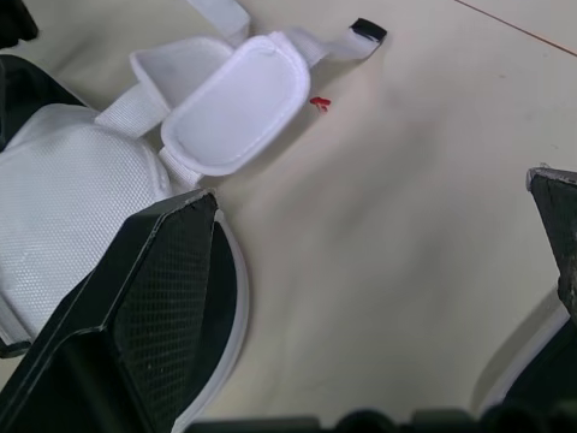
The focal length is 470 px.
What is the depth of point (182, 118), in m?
0.209
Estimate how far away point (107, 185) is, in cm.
19.6
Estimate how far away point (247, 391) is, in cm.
20.3
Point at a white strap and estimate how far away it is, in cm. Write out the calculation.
Location: (137, 112)
Edges: (116, 129), (155, 96)
Apparent span = √((155 - 116)² + (129 - 96)²) = 51 px
Real span ≈ 2.3 cm
Depth = focal length · real span / apparent span = 470 · 2.3 / 51 = 21.2 cm
